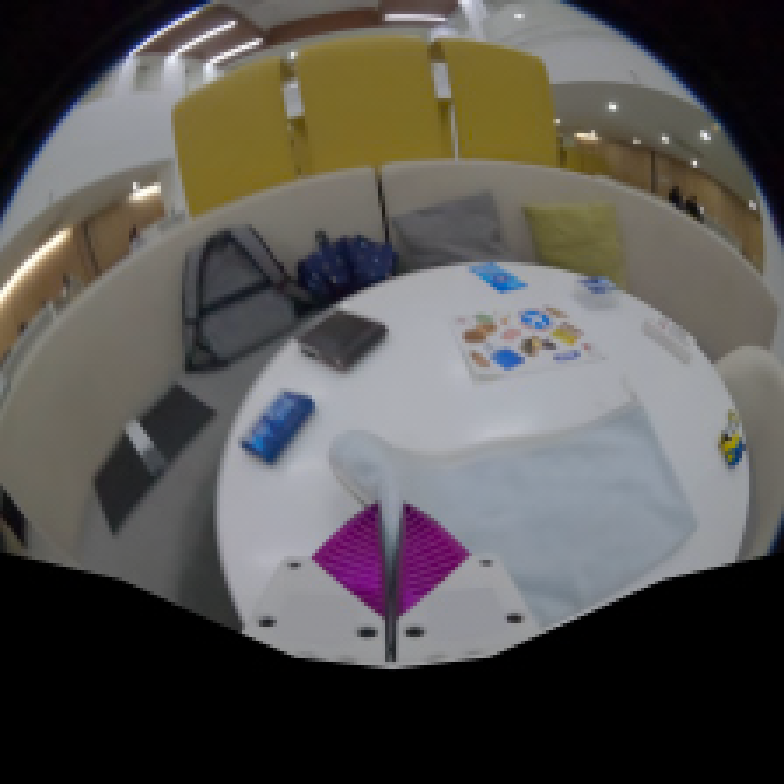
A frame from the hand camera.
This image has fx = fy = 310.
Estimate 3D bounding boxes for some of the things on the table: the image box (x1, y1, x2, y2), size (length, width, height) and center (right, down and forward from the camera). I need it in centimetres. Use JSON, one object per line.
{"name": "blue packet", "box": [242, 392, 315, 462], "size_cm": [9.0, 4.6, 2.5], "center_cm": [-13.1, 4.3, 34.3]}

